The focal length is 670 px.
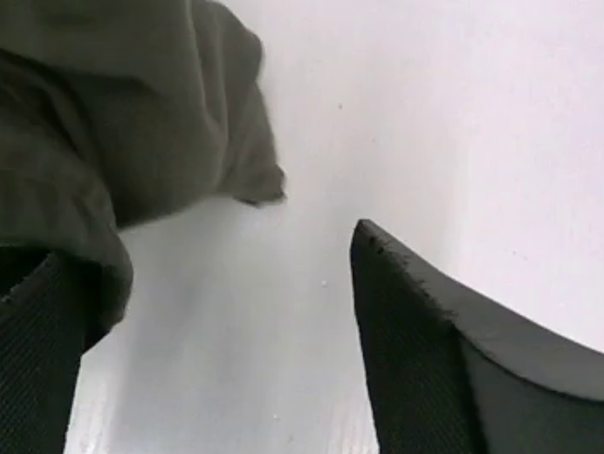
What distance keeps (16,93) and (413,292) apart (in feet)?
0.268

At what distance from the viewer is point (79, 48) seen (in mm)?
122

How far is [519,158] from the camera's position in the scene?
317mm

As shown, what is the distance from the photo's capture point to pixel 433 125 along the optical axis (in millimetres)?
314

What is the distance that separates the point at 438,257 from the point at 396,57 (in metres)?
0.100

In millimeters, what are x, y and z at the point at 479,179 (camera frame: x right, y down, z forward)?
(80, -24, 310)

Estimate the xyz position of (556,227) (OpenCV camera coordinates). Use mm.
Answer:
(113, -1, 310)

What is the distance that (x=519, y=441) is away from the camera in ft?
0.232

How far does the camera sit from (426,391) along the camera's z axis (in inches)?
3.92

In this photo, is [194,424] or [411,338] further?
[194,424]

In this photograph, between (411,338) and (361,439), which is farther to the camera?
(361,439)

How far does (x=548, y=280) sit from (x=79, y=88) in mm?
234

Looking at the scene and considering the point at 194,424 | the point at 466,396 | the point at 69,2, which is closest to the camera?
the point at 466,396

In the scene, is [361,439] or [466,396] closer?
[466,396]

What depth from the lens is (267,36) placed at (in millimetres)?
315

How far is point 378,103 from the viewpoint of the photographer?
31.2cm

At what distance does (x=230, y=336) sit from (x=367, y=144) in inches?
4.20

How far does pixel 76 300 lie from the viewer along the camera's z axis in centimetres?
13.3

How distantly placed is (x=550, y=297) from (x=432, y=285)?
0.209m

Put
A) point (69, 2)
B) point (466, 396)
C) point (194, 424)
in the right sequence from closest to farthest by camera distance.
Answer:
point (466, 396), point (69, 2), point (194, 424)

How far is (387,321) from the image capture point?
123mm

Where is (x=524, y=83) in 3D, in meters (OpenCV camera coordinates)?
(0.107, -0.072, 0.331)

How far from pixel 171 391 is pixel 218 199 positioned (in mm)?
83
